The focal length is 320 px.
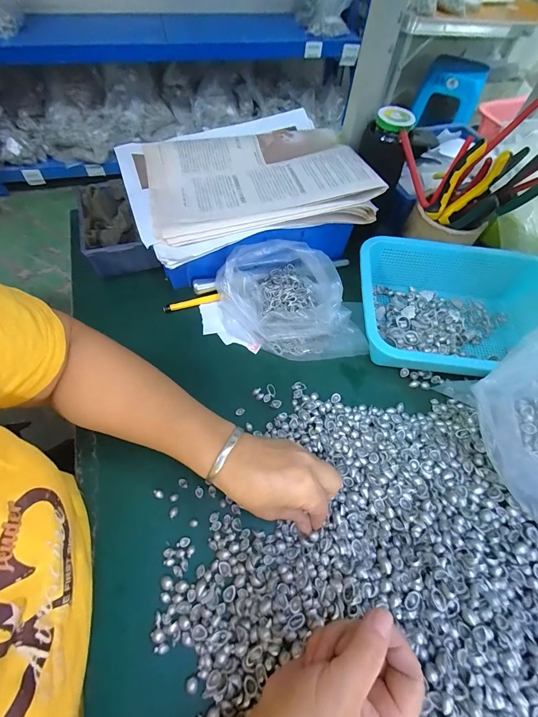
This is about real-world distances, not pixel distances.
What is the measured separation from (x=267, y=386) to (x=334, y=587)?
209 mm

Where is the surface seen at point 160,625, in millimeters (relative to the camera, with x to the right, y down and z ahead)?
(-91, 225, 266)

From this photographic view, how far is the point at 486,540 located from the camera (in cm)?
28.9

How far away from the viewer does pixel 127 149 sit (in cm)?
43.9

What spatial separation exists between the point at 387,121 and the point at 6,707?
0.606 metres

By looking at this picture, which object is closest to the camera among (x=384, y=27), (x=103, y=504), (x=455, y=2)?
(x=103, y=504)

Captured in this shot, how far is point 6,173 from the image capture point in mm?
1783

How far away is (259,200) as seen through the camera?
38.8 centimetres

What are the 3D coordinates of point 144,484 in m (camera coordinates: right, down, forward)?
(-0.127, 0.129, 0.324)

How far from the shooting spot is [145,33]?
145.8cm

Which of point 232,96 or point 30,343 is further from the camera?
point 232,96

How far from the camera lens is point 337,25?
1.233 meters

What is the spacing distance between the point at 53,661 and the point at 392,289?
1.665ft

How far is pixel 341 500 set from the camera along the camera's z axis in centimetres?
32.2

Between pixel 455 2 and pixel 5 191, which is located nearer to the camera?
pixel 455 2

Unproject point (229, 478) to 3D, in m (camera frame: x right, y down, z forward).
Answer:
(-0.032, 0.100, 0.261)

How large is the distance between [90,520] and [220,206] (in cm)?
37.4

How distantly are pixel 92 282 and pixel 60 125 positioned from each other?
74.19 inches

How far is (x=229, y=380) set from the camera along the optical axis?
1.274 ft

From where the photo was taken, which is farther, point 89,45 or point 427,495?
point 89,45

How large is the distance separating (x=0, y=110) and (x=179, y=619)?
8.122ft

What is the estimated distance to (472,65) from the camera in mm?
1405

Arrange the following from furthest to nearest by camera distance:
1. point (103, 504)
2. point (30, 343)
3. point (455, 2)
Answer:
point (455, 2) > point (103, 504) > point (30, 343)
